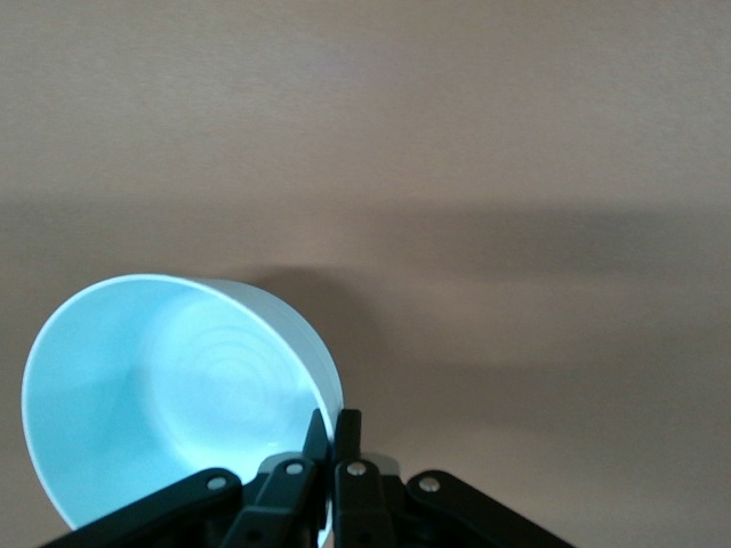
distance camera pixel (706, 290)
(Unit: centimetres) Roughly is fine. 20
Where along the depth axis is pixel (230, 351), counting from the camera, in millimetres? 181
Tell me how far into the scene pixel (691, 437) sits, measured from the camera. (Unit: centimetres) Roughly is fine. 21
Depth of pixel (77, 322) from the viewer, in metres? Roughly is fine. 0.15
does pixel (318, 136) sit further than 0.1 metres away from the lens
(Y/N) Y
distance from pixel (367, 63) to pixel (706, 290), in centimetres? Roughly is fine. 18
